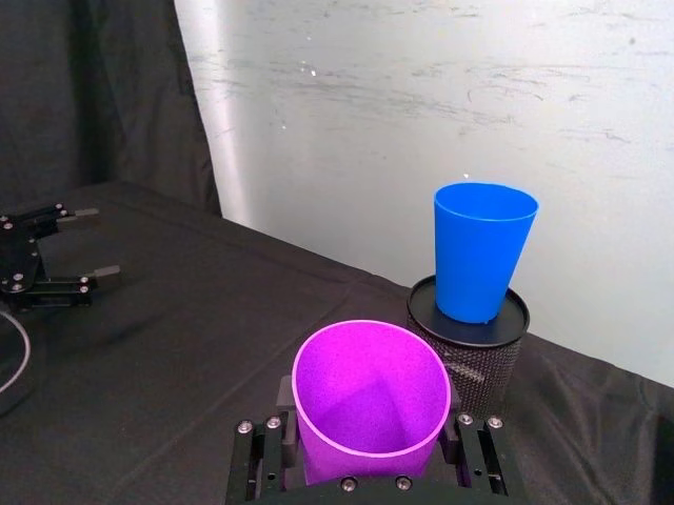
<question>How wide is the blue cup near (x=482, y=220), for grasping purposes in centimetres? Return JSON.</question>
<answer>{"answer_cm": 5.2}</answer>
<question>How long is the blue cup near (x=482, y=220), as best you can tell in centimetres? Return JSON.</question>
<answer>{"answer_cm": 9.6}</answer>
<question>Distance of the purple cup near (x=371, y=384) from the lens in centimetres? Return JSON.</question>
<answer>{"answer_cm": 16.5}</answer>
